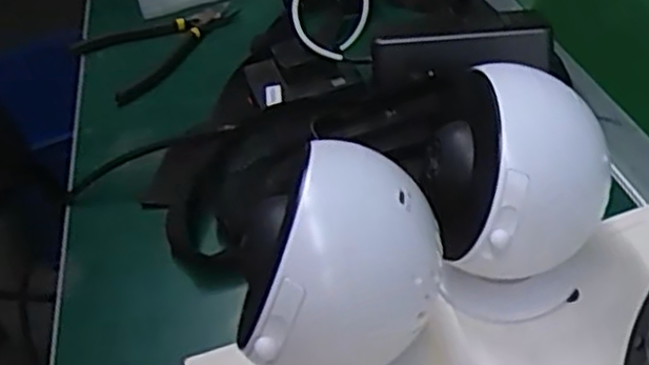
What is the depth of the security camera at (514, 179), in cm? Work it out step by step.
Edges: (515, 63), (515, 322)
Actual size ≈ 13.3 cm
Size in pixels = 322 - 63 = 259 px
Focal length ≈ 750 px
Depth = focal length · actual size / size in pixels = 750 · 13.3 / 259 = 38.5 cm
